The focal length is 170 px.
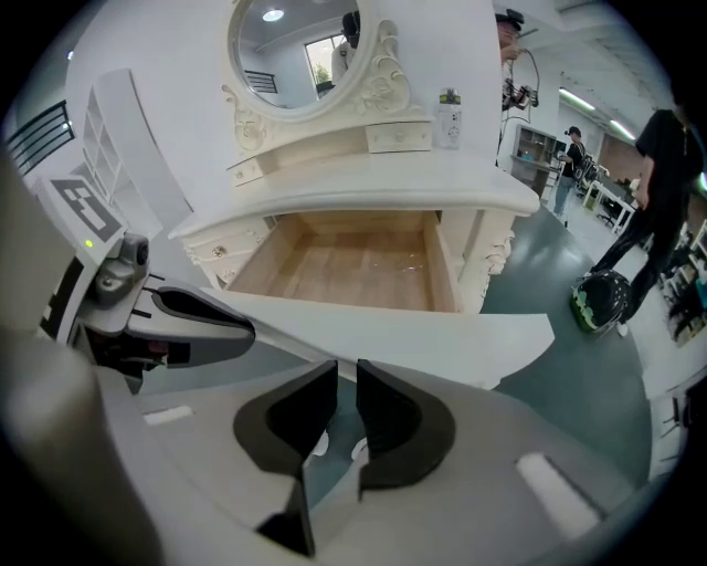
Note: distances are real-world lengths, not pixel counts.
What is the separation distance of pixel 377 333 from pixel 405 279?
17.0 cm

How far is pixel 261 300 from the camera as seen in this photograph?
0.155 metres

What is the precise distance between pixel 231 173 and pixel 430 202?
2.249ft

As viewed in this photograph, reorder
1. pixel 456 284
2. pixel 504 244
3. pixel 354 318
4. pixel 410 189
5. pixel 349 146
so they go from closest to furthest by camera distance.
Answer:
pixel 354 318 → pixel 456 284 → pixel 410 189 → pixel 504 244 → pixel 349 146

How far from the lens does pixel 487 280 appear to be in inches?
11.42

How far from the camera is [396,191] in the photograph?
0.194 metres

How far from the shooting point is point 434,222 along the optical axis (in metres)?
0.234

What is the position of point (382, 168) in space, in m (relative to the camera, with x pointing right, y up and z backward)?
(0.058, 0.207, -0.273)

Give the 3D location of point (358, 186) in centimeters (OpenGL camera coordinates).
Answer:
(1.0, 13.4, -21.9)

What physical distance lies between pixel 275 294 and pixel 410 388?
28.8 centimetres

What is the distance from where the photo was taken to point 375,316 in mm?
127

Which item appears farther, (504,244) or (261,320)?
(504,244)

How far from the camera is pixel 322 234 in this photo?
397 mm

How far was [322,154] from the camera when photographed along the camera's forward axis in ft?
1.654

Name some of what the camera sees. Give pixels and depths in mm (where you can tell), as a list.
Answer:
- small bottle [449, 116]
- helmet [602, 297]
- panel [387, 326]: 121 mm
- oval mirror [305, 50]

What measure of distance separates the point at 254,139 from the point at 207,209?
0.326 metres

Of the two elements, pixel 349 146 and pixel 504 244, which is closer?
pixel 504 244

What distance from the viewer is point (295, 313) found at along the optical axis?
139 mm
